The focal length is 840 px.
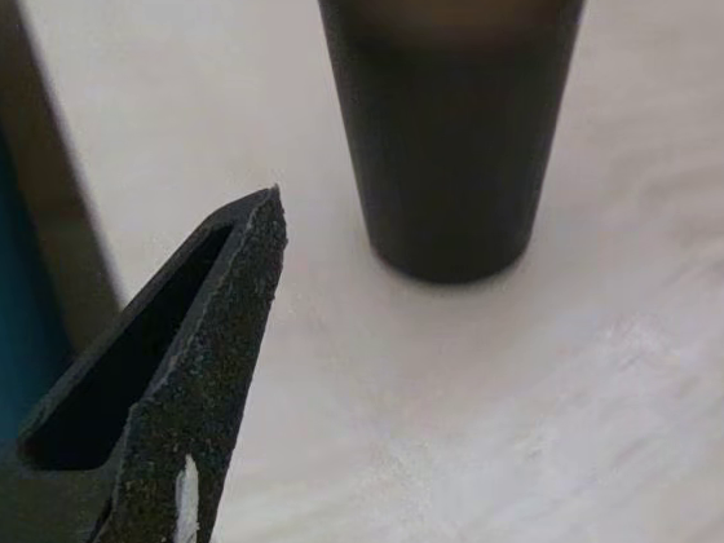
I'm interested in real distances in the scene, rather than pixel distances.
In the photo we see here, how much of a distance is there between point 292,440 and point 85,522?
20.2 centimetres

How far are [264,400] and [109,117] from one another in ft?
0.55

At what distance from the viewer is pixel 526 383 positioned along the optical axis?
28.5cm

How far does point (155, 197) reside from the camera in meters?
0.35

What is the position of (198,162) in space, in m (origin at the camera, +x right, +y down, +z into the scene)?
(-0.066, -0.046, 0.367)

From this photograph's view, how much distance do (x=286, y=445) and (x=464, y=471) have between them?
5.8cm

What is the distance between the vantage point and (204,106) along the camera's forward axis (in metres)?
0.39

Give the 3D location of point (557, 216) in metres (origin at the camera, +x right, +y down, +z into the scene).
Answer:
(0.080, -0.022, 0.333)

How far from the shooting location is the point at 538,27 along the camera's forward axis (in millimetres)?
223

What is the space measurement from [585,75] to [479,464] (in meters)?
0.21

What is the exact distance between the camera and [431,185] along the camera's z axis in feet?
0.89

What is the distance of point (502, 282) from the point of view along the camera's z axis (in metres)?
0.31

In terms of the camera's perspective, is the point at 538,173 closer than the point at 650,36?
Yes

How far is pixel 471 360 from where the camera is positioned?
294 millimetres

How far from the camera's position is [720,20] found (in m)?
0.41

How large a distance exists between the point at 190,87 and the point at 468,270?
0.17 metres

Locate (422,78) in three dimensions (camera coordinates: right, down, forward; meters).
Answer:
(0.017, -0.054, 0.235)

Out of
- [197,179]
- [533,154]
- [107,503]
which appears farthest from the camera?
[197,179]

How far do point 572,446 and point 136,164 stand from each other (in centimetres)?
21.3

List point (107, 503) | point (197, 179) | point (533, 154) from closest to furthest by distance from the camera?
point (107, 503)
point (533, 154)
point (197, 179)

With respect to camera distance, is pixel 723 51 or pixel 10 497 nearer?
pixel 10 497

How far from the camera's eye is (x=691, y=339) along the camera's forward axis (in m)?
0.29
